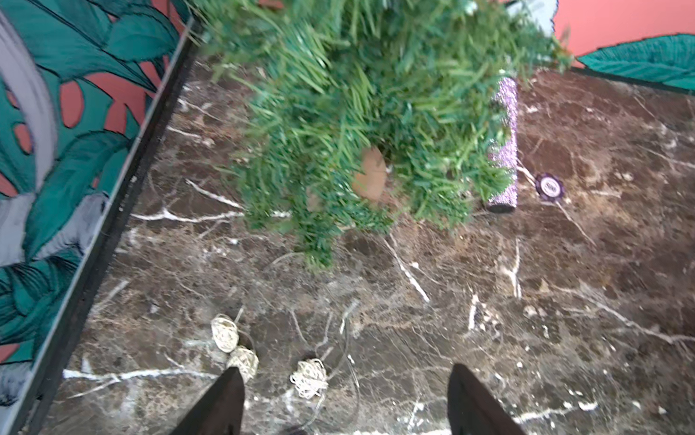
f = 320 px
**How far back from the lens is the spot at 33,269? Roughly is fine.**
The depth is 34cm.

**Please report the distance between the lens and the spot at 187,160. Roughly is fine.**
I'd estimate 41cm.

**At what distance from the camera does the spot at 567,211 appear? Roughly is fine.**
Approximately 43cm.

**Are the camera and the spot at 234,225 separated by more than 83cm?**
No

